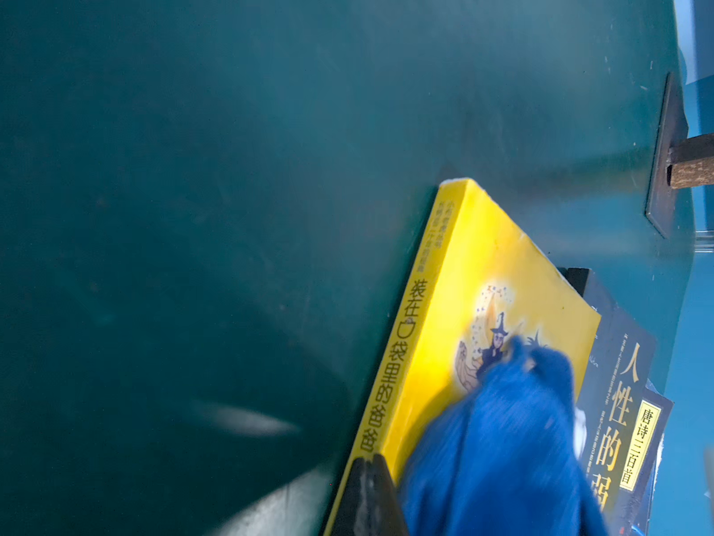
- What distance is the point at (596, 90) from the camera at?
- 19.5 cm
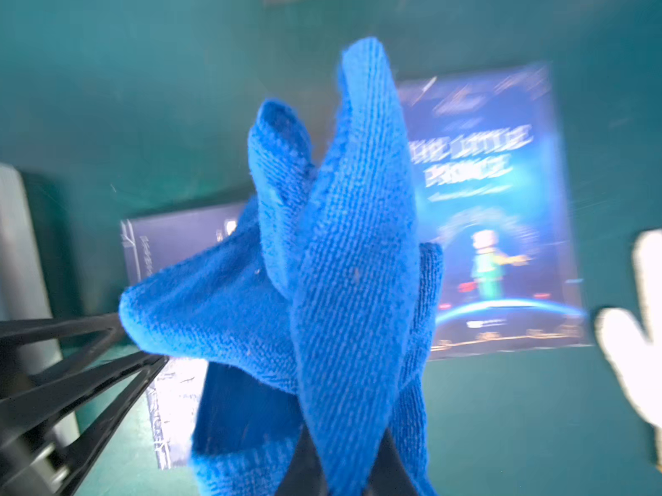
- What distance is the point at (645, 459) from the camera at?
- 26.6 cm
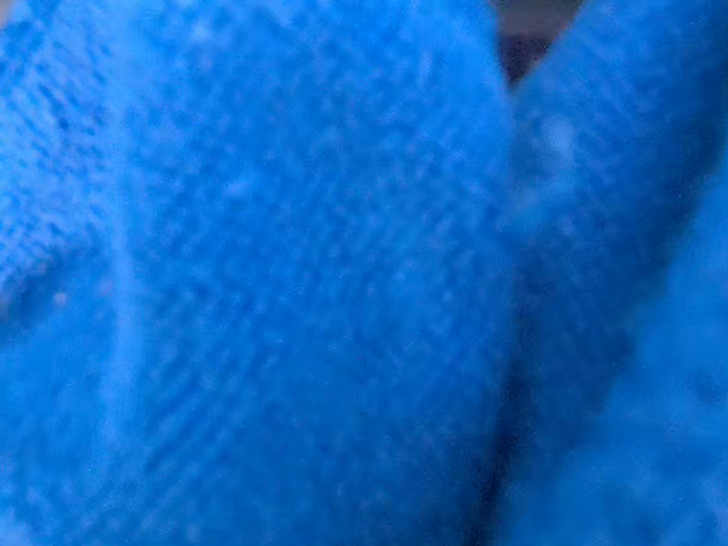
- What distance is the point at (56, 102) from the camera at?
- 6.8 cm
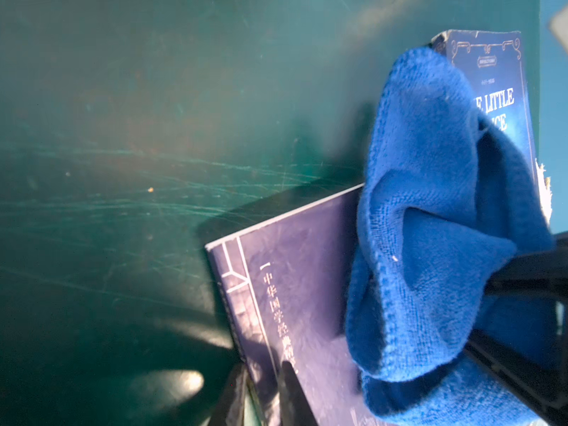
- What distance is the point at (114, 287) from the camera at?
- 6.5 cm
